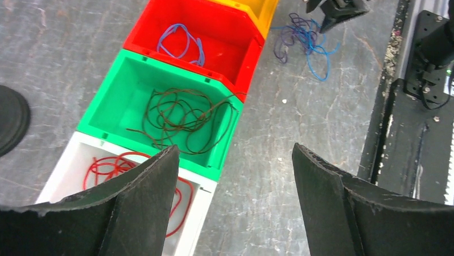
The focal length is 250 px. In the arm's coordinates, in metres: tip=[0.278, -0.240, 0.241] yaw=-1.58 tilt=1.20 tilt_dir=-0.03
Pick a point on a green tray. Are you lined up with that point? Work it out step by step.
Green tray: pixel (138, 74)
Where the gripper would land if lowered vertically: (228, 181)
Offset right in the picture ≈ -0.137 m
Offset up in the picture ≈ 0.151 m
Picture right, in the arm's axes = (cos(yaw), sin(yaw)) = (cos(-1.58), sin(-1.58)) = (-0.009, -1.000)
Picture up, in the arm's axes = (-sin(yaw), cos(yaw)) = (1.000, -0.009)
Move = offset right × picture right + offset up × picture up = -0.137 × (-0.009, -1.000) + 0.151 × (1.000, -0.009) = (0.152, 0.136) m
Goal = tip + move = (0.278, -0.240) + (0.152, 0.136) = (0.430, -0.104) m
Distance to move = √(0.152² + 0.136²) = 0.204 m
Lined up (within 0.02 m)? 0.204 ≥ 0.02, so no
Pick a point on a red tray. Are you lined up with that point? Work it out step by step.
Red tray: pixel (217, 23)
Where the gripper would land if lowered vertically: (228, 181)
Offset right in the picture ≈ -0.021 m
Offset up in the picture ≈ 0.243 m
Picture right, in the arm's axes = (cos(yaw), sin(yaw)) = (cos(-1.58), sin(-1.58)) = (-0.009, -1.000)
Picture up, in the arm's axes = (-sin(yaw), cos(yaw)) = (1.000, -0.009)
Move = offset right × picture right + offset up × picture up = -0.021 × (-0.009, -1.000) + 0.243 × (1.000, -0.009) = (0.243, 0.019) m
Goal = tip + move = (0.278, -0.240) + (0.243, 0.019) = (0.521, -0.221) m
Distance to move = √(0.243² + 0.019²) = 0.244 m
Lined up (within 0.02 m)? 0.244 ≥ 0.02, so no
